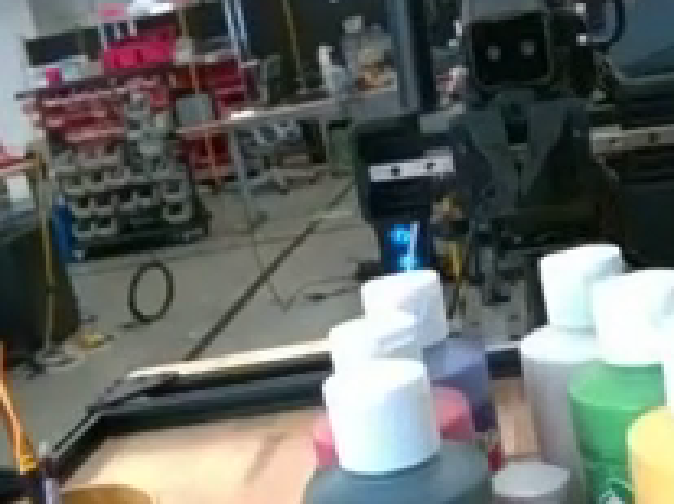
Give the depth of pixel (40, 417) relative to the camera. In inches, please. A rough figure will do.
Its depth is about 114 inches.
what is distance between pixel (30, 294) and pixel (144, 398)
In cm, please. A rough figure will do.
Estimated: 301 centimetres.
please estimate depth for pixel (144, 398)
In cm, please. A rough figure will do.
It's 64 centimetres away.
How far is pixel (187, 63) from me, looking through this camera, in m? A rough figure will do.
Close to 4.37 metres.
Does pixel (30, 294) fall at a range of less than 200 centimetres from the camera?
No.
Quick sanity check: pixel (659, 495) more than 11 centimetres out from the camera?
Yes.
